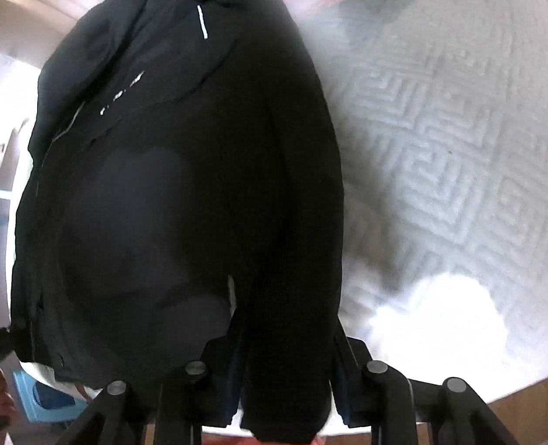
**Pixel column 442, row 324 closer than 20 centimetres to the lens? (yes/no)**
yes

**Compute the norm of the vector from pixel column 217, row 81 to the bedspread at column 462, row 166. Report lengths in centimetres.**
about 14.9 centimetres

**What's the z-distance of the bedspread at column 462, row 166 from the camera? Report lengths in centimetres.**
about 11.0 centimetres

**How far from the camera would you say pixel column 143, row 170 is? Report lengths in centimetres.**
about 15.7 centimetres

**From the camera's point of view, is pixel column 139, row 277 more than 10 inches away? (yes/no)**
no

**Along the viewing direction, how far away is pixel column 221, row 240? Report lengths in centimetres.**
about 12.9 centimetres

